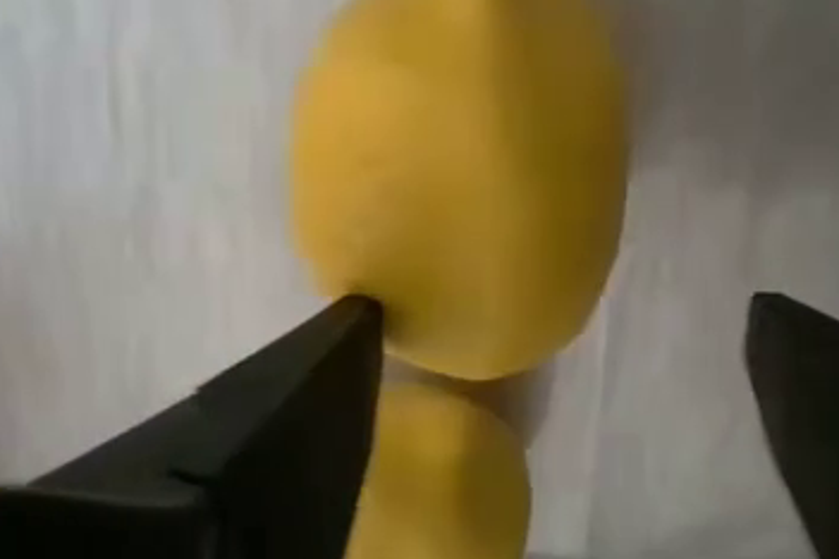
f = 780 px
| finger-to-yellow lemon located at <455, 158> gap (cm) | 3.1 |
